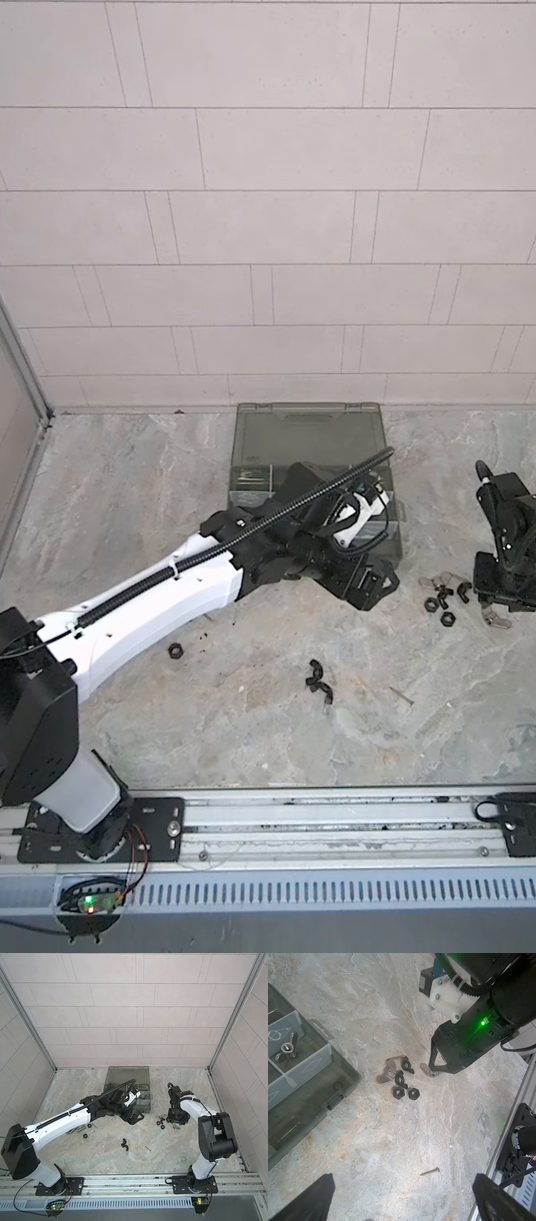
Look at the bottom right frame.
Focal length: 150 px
Query: need to line the fingers up with the grey-green case at column 345, row 1073, which way, left or right?
Result: Left
Query: From the tips of the fingers, how far forward along the approach axis is the grey-green case at column 345, row 1073?
Result: About 20.0 centimetres
Query: Euclidean distance, fingertips → the silver wing nut at column 286, row 1050?
Result: About 26.9 centimetres
Query: Left or right of the gripper: the thin screw at column 429, row 1171?
Result: Right
Query: How far past the fingertips, in the pointing direction, is the thin screw at column 429, row 1171?
Result: About 13.4 centimetres
